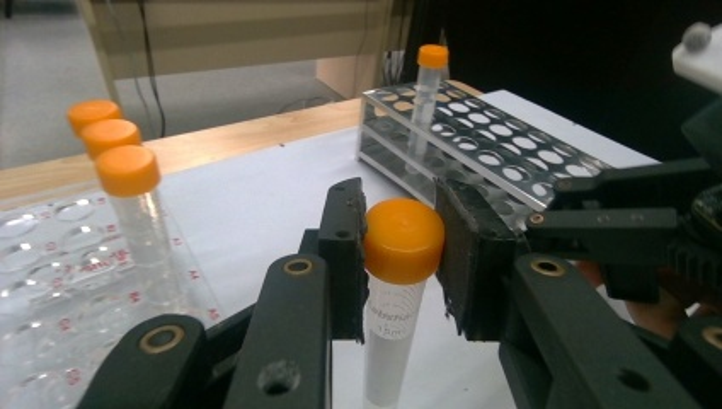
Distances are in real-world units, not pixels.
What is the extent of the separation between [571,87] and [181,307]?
1.187 metres

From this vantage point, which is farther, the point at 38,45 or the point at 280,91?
the point at 38,45

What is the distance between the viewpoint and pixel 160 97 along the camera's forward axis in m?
1.894

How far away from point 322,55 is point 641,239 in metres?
1.645

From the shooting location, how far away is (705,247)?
119 millimetres

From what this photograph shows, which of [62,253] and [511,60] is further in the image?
[511,60]

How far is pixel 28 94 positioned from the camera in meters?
1.787

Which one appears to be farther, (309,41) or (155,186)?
(309,41)

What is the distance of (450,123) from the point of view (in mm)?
307

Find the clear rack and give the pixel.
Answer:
(60,264)

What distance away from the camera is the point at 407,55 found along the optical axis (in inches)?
57.69

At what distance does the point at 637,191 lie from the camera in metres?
0.136

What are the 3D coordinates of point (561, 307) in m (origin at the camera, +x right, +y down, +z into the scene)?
(0.032, 0.017, 0.059)

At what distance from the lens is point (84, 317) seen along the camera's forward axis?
0.471 ft

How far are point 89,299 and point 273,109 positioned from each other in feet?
6.196

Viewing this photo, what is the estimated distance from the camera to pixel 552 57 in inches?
42.10

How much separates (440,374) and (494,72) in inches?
50.32

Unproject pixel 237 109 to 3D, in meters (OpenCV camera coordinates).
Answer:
(-0.630, -0.485, 1.890)
